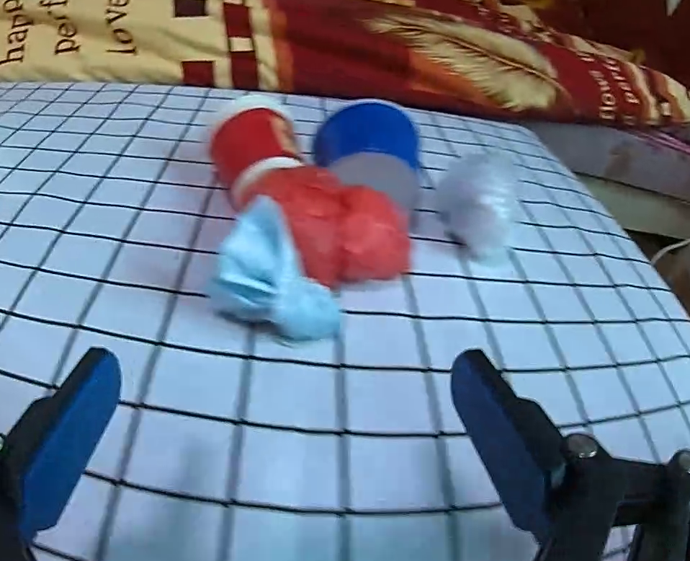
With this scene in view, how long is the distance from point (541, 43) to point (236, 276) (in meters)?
0.69

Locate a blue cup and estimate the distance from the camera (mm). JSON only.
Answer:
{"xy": [366, 145], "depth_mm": 264}

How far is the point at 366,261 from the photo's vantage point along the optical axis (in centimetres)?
24.4

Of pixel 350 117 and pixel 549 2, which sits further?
pixel 549 2

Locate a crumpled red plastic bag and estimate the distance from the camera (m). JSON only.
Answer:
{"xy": [352, 239], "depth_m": 0.238}

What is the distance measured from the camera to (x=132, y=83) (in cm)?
48.0

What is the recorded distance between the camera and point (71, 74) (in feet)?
1.47

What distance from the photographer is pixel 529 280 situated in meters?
0.30

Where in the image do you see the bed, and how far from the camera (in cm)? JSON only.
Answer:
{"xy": [366, 44], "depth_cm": 51.2}

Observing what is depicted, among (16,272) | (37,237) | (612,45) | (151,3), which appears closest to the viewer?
(16,272)

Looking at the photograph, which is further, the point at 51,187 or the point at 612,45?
the point at 612,45

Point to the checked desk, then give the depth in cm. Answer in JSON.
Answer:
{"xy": [6, 246], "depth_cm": 22.3}

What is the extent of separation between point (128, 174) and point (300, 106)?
0.23m

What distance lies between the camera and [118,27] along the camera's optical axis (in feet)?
1.45

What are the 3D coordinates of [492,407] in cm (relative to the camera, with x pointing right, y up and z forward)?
(3.4, -2.9, 9.4)

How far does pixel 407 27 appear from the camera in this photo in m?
0.55

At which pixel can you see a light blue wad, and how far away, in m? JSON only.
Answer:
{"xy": [273, 282], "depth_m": 0.202}

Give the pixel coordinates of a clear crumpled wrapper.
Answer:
(482, 202)

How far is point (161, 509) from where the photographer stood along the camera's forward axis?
144 millimetres

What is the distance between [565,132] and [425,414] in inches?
23.94

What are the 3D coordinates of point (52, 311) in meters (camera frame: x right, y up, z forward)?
(-0.156, -0.021, 0.200)

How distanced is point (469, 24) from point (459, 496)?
2.178 feet

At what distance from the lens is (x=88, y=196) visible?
282 mm
